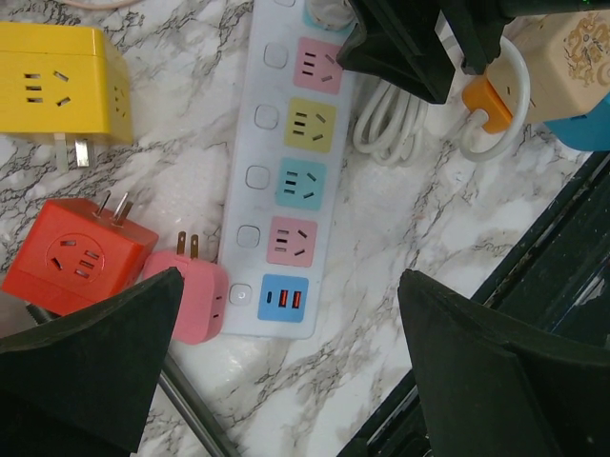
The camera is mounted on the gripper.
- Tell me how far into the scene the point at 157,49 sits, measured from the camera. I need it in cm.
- 26.7 centimeters
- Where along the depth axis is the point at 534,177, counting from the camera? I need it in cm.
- 34.1 centimeters
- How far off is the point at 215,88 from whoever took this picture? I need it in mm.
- 278 millimeters
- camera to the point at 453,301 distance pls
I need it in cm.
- 10.6 centimeters
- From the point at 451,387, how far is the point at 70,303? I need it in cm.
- 21.5 centimeters
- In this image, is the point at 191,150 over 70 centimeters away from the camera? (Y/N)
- N
